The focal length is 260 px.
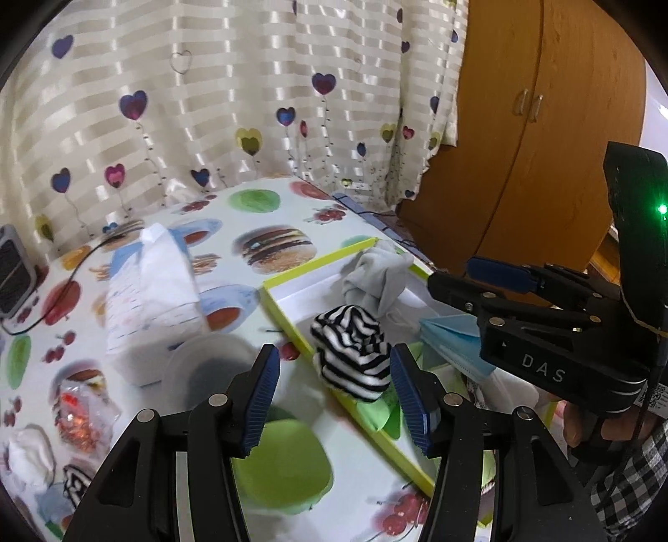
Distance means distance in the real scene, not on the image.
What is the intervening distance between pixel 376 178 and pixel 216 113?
593 mm

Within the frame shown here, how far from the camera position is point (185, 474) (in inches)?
5.00

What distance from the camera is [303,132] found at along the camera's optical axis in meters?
0.570

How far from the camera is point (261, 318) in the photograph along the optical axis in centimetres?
24.4

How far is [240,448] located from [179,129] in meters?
0.544

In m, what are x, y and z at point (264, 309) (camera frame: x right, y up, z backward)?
(-0.069, -0.026, -0.251)

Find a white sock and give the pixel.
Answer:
(29, 459)

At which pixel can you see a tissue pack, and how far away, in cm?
[155,292], 15.6 cm

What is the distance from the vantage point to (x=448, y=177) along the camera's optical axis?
2.763 ft

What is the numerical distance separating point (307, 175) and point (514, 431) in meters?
0.718

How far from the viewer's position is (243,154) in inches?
20.57

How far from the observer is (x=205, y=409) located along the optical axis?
6.9 centimetres

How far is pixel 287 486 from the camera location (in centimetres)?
9.6

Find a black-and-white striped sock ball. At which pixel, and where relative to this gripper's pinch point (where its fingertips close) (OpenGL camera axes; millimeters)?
(351, 355), offset (12, -11, -30)

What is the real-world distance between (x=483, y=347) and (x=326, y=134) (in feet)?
2.299

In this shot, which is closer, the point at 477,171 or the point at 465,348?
the point at 465,348

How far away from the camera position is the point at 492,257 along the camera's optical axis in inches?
32.45

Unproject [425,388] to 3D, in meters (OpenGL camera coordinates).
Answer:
(0.033, -0.038, -0.083)

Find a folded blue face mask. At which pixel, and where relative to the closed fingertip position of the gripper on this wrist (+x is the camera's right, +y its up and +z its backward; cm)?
(451, 334), offset (9.8, -0.7, -6.4)

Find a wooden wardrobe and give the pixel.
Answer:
[522, 125]

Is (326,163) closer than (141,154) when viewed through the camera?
No

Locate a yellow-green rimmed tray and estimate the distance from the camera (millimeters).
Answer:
[317,267], 268 millimeters

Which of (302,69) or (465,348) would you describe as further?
(302,69)
